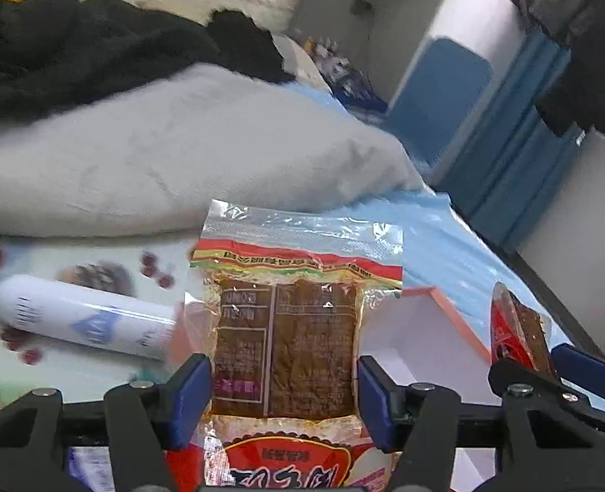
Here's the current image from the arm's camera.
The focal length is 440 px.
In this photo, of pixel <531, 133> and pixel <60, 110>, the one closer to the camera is pixel <60, 110>.
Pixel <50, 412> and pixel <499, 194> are 2.55 m apart.
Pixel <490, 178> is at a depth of 2.38 m.
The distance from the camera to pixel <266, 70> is 1.34 m.
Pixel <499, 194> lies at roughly 2.32 m from the camera.
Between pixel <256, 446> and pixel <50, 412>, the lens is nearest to pixel <50, 412>.
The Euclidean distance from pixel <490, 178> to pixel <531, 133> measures 0.37 m.
